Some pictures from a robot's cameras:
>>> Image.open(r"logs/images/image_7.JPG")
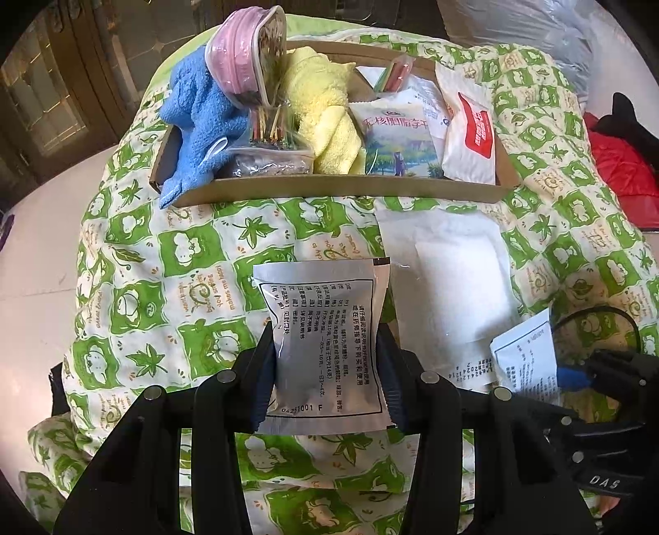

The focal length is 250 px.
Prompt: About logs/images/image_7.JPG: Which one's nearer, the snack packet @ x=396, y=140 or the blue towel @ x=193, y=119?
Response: The blue towel.

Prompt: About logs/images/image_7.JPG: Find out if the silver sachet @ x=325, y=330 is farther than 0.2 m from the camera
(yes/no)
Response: No.

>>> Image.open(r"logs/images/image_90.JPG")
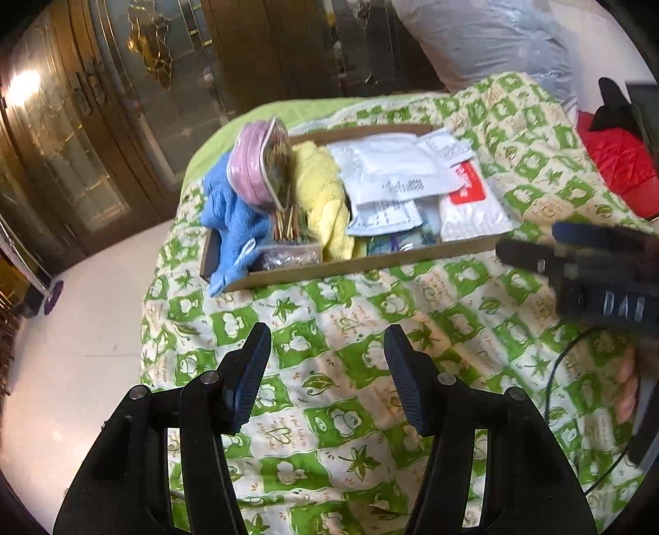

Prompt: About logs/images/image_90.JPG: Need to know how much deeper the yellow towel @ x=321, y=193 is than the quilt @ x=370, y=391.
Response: Approx. 0.046 m.

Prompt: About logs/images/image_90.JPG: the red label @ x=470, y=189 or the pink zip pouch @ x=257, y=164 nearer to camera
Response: The pink zip pouch.

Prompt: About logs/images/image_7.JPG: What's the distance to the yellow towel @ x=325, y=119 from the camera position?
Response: Approx. 0.151 m.

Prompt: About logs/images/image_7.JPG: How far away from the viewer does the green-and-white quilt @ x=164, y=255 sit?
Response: Approx. 0.147 m.

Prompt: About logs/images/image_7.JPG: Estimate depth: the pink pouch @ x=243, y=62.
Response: Approx. 0.106 m.

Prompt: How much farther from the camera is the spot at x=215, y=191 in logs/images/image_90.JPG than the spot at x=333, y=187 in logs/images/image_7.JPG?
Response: 0.034 m.

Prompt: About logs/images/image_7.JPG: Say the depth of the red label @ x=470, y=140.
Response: Approx. 0.176 m.

